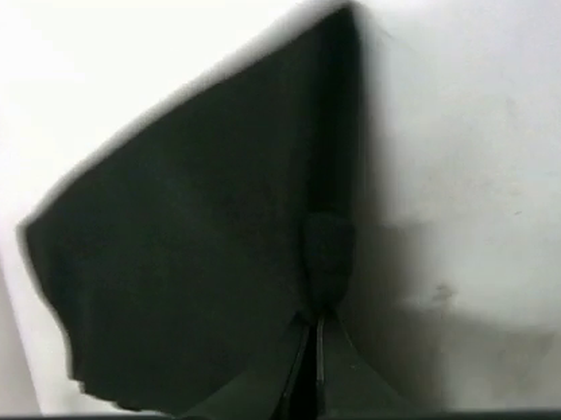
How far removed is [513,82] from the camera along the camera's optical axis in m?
0.132

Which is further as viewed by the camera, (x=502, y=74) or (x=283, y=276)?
(x=283, y=276)

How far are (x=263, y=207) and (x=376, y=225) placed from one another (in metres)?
0.047

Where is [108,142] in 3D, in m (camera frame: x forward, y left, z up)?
(0.363, 0.111, 0.044)

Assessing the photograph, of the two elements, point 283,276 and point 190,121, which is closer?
point 283,276

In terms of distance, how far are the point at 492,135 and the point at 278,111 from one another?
0.265 ft

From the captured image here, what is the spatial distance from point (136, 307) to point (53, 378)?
15.46 inches

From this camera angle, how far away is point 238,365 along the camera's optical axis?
0.768ft

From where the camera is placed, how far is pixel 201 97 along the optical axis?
238 mm

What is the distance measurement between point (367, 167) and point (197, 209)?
0.316 feet

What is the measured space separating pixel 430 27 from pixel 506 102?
33mm

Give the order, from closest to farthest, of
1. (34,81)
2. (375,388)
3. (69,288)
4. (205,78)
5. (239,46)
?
1. (375,388)
2. (239,46)
3. (205,78)
4. (69,288)
5. (34,81)

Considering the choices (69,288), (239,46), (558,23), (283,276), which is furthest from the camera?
(69,288)

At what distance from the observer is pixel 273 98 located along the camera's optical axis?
0.196 m

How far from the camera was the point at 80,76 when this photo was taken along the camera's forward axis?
386 mm

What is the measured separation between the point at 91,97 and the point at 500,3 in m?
0.305

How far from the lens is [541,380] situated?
135mm

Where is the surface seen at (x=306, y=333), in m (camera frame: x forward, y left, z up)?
(0.121, -0.006, -0.029)

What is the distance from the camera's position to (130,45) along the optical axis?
312 millimetres

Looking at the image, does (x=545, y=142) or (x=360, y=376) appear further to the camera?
(x=545, y=142)

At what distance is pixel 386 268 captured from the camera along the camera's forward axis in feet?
0.580

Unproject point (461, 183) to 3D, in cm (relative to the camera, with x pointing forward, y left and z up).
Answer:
(14.9, -5.2, 0.8)

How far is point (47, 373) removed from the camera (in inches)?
25.74
